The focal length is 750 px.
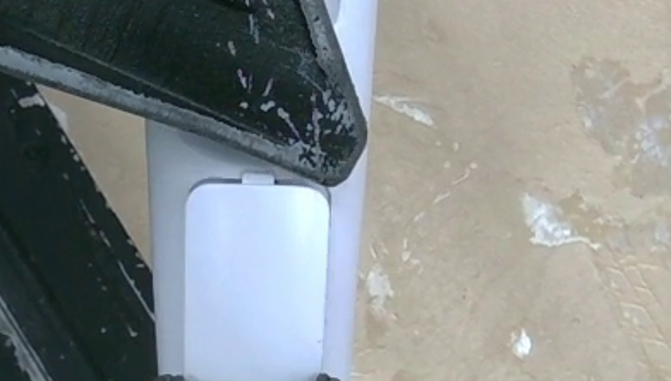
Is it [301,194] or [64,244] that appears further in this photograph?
[64,244]

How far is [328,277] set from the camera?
0.151m

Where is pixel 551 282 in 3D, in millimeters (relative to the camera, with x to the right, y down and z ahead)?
(83, 36, 295)

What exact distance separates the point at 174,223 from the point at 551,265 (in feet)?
0.624

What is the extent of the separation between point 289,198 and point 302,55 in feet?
0.093

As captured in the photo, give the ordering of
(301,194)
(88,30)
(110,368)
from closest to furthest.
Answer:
(88,30) → (301,194) → (110,368)

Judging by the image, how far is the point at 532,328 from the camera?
0.964 feet

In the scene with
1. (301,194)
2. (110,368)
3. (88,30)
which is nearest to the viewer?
(88,30)

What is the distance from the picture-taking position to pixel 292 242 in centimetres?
14.4

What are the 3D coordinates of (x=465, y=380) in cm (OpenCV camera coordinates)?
(5.0, 7.4, 29.2)

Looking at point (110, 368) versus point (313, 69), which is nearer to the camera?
point (313, 69)

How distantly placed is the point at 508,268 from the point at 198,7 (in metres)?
0.204

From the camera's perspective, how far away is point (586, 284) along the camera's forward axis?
0.296 meters

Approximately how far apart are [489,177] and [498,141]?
0.014 metres

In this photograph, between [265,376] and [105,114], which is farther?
[105,114]

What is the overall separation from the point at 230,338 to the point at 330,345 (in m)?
0.021

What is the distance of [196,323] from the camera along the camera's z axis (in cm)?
14.3

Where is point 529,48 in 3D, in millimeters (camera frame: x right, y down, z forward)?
(73, -53, 300)

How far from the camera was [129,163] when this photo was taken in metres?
0.292

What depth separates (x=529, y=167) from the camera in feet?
0.976

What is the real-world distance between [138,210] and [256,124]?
0.571 feet

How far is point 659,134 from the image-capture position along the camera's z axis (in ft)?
0.984

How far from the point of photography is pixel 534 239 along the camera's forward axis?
0.296m
